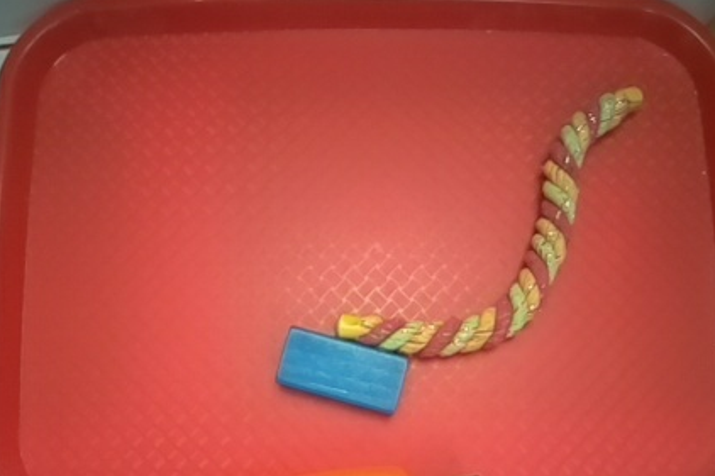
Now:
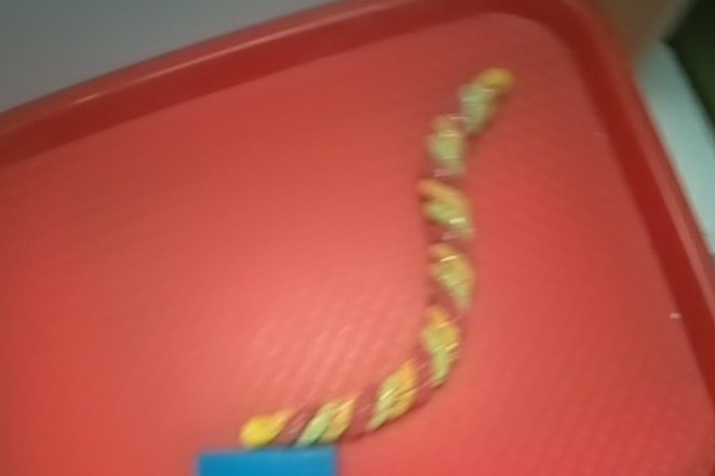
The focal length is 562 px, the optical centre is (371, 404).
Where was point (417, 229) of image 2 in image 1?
[530, 202]
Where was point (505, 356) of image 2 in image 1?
[571, 331]
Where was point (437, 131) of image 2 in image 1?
[575, 124]
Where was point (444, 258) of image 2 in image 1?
[548, 232]
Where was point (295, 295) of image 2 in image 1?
[411, 224]
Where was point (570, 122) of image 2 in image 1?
[683, 155]
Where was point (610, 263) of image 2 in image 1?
[681, 283]
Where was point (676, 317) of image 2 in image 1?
out of view
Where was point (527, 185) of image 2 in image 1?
[633, 196]
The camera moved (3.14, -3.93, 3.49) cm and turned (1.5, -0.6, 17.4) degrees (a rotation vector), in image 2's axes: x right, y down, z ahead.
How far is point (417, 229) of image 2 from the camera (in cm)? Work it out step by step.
Same point in image 1: (530, 202)
Lens distortion: small
With the camera's turn undone = (530, 202) rotated by (-1.5, 0.6, -17.4) degrees = (470, 179)
Disparity in x = 470 - 417 = 53 px
Pixels from centre = 470 - 371 = 99 px
Depth = (focal length * move right - pixels from centre * move ahead) / disparity = (562 * 3.14 - 99 * 3.49) / 53 = (1764.68 - 345.51) / 53 = 1419.17 / 53 = 26.8 cm
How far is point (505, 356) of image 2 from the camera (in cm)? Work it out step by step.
Same point in image 1: (571, 331)
Lens distortion: small
With the camera's turn undone = (571, 331) rotated by (-1.5, 0.6, -17.4) degrees = (548, 288)
Disparity in y = 288 - 356 = -68 px
Pixels from centre = 288 - 404 = -116 px
Depth = (focal length * move down - pixels from centre * move ahead) / disparity = (562 * (-3.93) - (-116) * 3.49) / (-68) = (-2208.66 - (-404.84)) / (-68) = -1803.82 / (-68) = 26.5 cm
